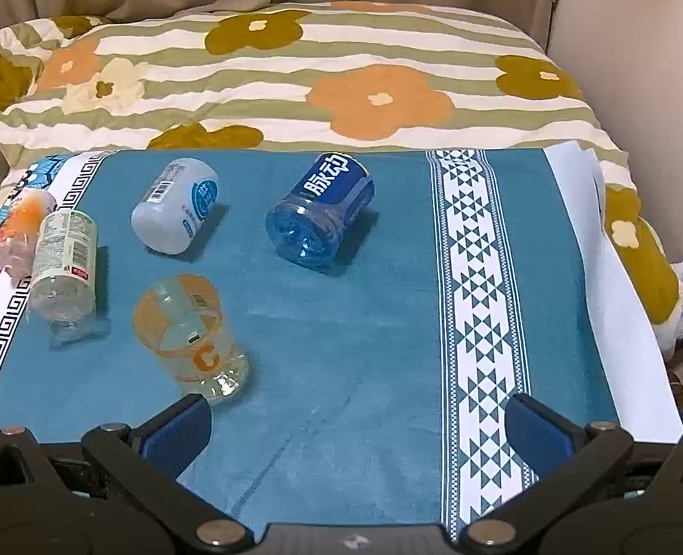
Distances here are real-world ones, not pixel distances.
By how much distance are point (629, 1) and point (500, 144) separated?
0.585 metres

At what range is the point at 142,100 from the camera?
3.059 feet

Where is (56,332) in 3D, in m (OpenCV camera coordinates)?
(-0.256, 0.047, 0.354)

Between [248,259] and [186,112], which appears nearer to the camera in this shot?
[248,259]

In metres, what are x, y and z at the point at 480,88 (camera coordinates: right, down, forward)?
(0.293, -0.405, 0.894)

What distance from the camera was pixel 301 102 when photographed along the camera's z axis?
2.845ft

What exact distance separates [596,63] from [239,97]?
3.025 ft

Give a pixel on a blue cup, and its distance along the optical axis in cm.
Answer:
(322, 219), 34.9 cm

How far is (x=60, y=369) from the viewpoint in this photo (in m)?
0.333

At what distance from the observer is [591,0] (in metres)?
0.951

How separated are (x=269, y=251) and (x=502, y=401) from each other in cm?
23.1

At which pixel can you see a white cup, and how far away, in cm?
(175,213), 36.8 cm

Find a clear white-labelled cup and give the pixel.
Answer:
[65,265]

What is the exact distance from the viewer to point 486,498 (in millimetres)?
272

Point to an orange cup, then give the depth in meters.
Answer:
(181,327), 0.273 meters

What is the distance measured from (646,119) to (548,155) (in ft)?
1.957

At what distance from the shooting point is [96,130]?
0.858 metres

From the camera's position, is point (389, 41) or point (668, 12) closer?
point (668, 12)

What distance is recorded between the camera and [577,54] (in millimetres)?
1086

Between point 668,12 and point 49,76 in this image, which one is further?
point 49,76

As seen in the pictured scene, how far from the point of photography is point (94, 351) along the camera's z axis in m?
0.344
